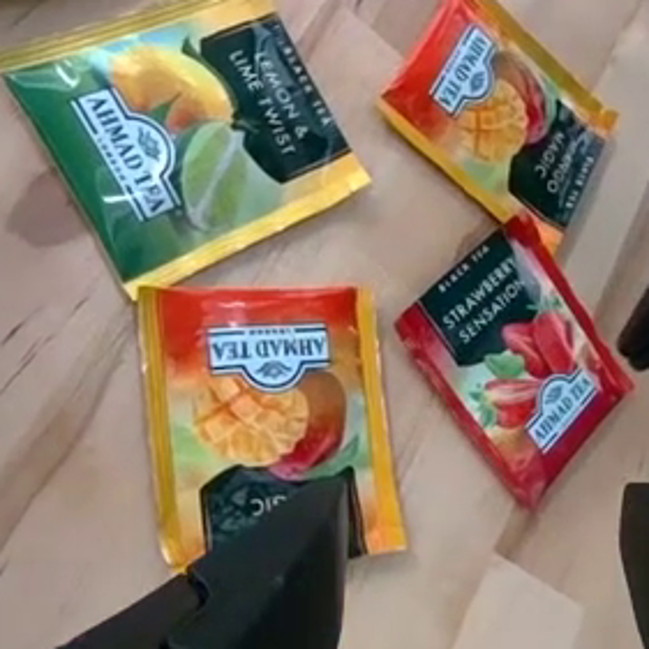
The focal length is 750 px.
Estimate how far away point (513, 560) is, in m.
0.241
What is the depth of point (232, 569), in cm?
7.6
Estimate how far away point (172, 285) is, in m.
0.192
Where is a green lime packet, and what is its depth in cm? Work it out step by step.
Pixel: (188, 155)
Edges: (125, 17), (247, 245)
Apparent size = √((247 − 125)² + (245 − 17)²) = 259 px
Physical size ≈ 6.5 cm
Distance = focal length × physical size / apparent size = 750 × 6.5 / 259 = 18.8 cm
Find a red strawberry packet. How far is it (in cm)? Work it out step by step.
Pixel: (513, 366)
Edges: (455, 265), (581, 444)
Apparent size = √((581 − 455)² + (444 − 265)²) = 219 px
Physical size ≈ 7.4 cm
Distance = focal length × physical size / apparent size = 750 × 7.4 / 219 = 25.3 cm
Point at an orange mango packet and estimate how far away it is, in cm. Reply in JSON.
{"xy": [266, 419], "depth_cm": 19.9}
